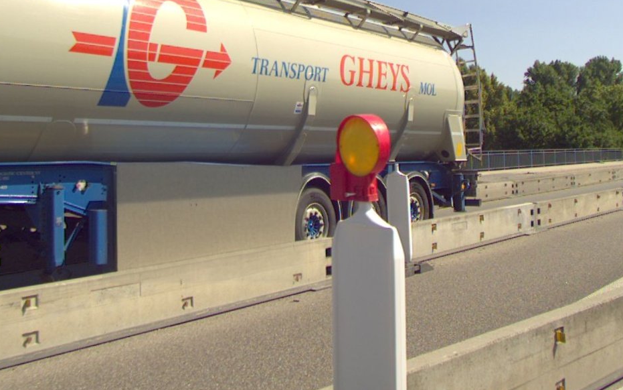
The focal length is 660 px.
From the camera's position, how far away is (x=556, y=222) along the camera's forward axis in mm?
13069

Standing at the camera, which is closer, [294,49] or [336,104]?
[294,49]

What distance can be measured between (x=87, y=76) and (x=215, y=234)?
2.24 meters

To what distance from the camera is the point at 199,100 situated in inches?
294

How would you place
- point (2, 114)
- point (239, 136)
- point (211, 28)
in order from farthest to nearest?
point (239, 136), point (211, 28), point (2, 114)

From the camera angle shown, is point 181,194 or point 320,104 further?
point 320,104

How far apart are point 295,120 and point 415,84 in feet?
9.61

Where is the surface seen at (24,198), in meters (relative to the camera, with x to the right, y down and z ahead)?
(-2.77, 0.03, 6.28)

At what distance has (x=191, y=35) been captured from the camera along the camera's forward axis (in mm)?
7213

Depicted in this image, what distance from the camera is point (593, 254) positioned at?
9.26 metres

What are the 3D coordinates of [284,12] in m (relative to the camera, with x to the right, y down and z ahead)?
(-0.37, -2.38, 8.83)

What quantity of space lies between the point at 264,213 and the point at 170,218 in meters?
1.45

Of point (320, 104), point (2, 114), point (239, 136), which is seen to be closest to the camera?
point (2, 114)

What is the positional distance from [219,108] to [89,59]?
1.88 meters

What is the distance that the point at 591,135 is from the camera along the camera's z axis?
6228 cm

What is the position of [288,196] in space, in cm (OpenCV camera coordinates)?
(-31, 1, 845)

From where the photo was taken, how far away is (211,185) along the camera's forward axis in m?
7.49

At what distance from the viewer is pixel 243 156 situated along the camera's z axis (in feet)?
28.9

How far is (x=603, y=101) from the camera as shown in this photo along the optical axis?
80792mm

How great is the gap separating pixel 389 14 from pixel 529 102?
72.3 m

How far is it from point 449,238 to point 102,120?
5271 mm

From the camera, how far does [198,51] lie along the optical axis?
23.9 ft

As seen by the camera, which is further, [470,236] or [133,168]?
[470,236]
